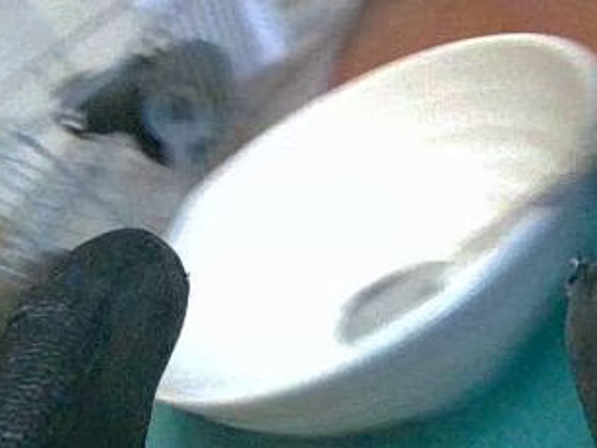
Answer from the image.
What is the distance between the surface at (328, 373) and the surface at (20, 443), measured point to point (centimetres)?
~11.0 centimetres
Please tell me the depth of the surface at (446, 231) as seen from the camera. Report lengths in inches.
~11.4 inches
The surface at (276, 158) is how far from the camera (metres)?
~0.311 metres
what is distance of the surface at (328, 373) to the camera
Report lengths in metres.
~0.164 metres
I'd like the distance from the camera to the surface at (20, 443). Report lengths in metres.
~0.059 metres
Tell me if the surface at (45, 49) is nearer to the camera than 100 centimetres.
yes
